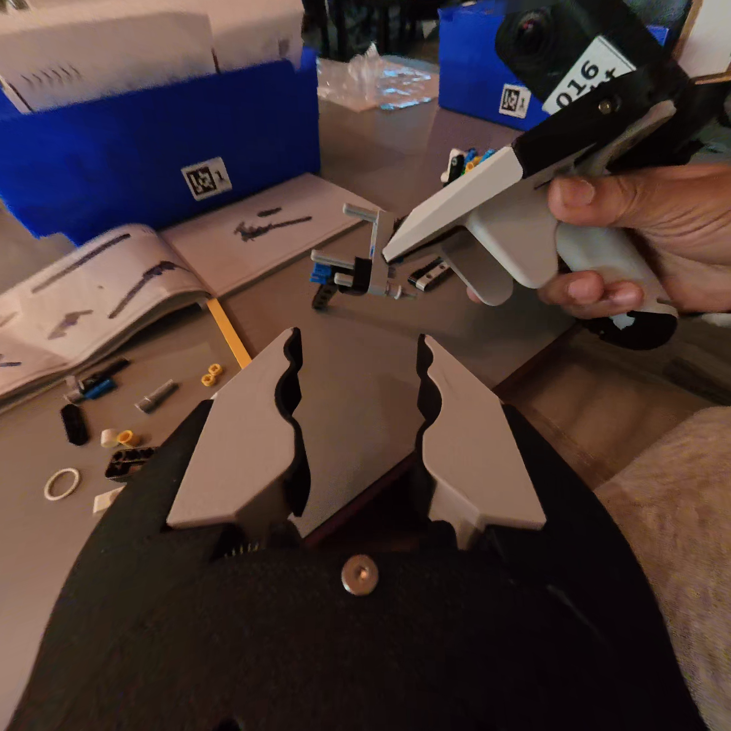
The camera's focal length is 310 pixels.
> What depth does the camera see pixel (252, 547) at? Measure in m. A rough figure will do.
0.07
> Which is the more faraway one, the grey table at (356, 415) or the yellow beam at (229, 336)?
yellow beam
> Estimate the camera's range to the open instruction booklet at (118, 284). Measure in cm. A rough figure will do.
23
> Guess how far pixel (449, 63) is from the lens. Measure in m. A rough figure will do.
0.43
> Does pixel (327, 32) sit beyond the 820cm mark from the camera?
No.
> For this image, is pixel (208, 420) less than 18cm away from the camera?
Yes.
